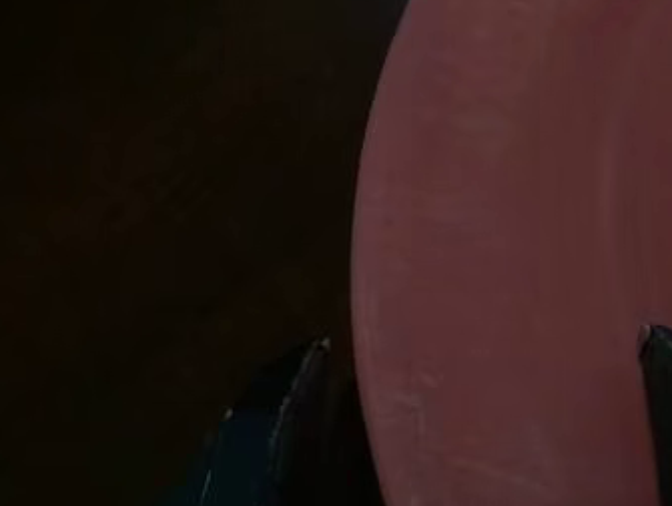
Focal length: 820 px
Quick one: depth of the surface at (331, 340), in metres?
0.113 metres
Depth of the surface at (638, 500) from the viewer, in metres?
0.089 metres
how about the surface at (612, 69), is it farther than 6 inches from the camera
nope
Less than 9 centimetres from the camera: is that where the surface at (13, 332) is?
nope
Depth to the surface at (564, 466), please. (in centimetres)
9.1 centimetres
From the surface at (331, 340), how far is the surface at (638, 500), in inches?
1.8 inches
